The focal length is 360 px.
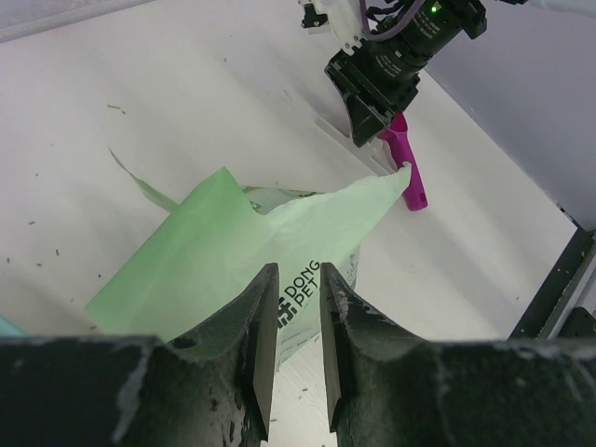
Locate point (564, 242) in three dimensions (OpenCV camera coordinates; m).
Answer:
(0.434, 0.033, 0.597)

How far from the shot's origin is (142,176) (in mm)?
426

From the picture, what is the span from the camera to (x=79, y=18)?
0.479m

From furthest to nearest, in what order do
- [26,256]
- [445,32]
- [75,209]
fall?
1. [75,209]
2. [26,256]
3. [445,32]

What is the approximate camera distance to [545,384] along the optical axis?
1.22 inches

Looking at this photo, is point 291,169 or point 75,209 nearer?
point 75,209

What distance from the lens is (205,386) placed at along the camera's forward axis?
0.047 metres

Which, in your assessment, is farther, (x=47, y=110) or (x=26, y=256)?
(x=47, y=110)

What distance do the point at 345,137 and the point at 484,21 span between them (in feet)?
0.790

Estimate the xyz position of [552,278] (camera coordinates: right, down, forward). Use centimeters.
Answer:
(38.9, 8.8, 56.2)

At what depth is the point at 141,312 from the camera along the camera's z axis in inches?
6.09

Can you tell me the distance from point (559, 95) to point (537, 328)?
0.381 m

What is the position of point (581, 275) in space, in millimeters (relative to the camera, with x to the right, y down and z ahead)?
(448, 84, 579)

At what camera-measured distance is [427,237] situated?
1.691 feet

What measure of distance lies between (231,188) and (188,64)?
38.5 centimetres

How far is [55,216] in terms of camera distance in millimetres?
380

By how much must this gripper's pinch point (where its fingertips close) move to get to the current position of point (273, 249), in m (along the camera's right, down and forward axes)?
(-0.016, -0.003, 0.069)

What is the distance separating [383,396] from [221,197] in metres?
0.162

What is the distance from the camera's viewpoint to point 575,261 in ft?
1.945

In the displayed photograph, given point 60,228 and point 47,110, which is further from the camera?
point 47,110

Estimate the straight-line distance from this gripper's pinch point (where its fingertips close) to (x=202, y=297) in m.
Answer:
0.058

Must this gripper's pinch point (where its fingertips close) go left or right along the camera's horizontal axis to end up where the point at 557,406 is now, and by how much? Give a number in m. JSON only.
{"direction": "right", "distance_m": 0.023}

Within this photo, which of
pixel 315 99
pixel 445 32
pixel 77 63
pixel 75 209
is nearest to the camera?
pixel 445 32

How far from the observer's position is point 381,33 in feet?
1.200

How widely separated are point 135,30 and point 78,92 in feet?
0.431

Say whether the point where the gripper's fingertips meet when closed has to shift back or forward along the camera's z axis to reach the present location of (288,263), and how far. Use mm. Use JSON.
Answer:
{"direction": "forward", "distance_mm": 67}

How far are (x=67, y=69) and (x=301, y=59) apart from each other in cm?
32.6
